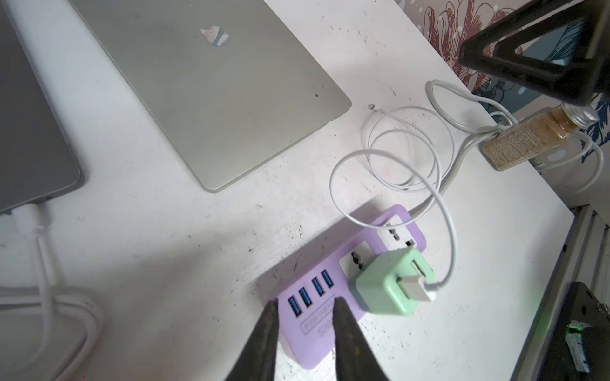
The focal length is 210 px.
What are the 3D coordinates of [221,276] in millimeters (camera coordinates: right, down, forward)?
(-64, 66, 168)

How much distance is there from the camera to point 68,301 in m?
0.134

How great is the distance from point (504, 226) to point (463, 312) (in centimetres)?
16.0

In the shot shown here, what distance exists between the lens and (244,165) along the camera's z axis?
7.82 inches

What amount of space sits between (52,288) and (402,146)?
14.18 inches

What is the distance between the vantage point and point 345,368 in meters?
0.068

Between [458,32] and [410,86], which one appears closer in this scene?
[410,86]

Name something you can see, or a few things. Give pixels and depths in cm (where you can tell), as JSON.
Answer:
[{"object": "white plug", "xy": [28, 217]}, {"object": "thin white cable", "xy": [416, 288]}, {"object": "purple power strip", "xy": [307, 346], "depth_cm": 14.3}, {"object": "green charger cube", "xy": [382, 290], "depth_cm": 13.3}]

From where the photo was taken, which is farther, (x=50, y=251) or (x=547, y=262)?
(x=547, y=262)

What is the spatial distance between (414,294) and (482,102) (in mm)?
498

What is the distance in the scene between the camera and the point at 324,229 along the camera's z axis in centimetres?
21.3

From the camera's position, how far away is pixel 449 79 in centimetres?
43.1

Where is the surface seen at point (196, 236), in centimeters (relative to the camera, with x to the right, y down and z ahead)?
(-8.7, 3.8, 17.3)

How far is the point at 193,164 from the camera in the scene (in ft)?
0.601

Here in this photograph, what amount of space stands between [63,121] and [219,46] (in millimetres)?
157

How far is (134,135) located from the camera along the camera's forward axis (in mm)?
187

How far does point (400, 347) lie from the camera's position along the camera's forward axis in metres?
0.193

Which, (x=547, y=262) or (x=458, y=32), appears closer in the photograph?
(x=547, y=262)
